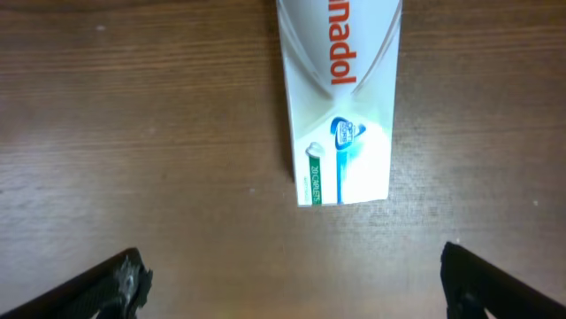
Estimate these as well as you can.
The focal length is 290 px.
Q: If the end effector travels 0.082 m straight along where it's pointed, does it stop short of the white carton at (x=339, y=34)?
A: No.
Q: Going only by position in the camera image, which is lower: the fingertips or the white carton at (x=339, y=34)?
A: In the camera image, the fingertips appear lower than the white carton at (x=339, y=34).
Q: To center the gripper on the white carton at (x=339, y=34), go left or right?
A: Looks like right.
